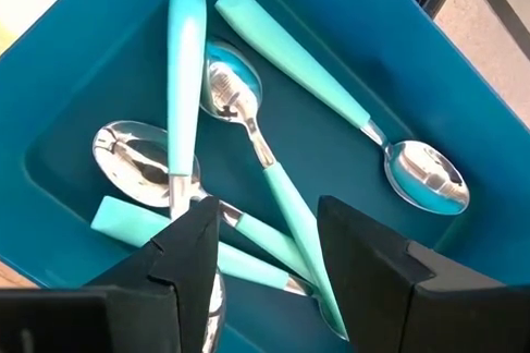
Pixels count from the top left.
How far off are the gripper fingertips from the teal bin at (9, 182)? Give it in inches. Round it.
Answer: 5 inches
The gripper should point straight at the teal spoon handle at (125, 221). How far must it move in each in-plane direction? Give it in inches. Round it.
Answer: left: 3 inches; down: 1 inch
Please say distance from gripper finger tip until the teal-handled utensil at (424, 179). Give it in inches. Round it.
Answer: 6 inches
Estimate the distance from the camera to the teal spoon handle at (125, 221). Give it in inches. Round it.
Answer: 7 inches
